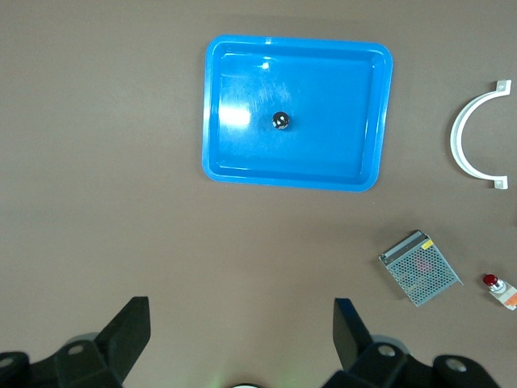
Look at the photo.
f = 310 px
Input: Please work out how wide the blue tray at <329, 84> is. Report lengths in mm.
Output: 332
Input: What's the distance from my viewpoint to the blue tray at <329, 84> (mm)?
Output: 587
